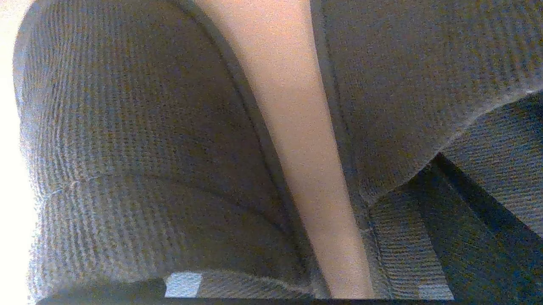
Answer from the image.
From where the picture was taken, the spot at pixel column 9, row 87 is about 4.8 inches away.
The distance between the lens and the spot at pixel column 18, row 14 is 4.7 inches.
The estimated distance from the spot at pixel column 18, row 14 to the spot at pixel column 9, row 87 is 1.3 inches.
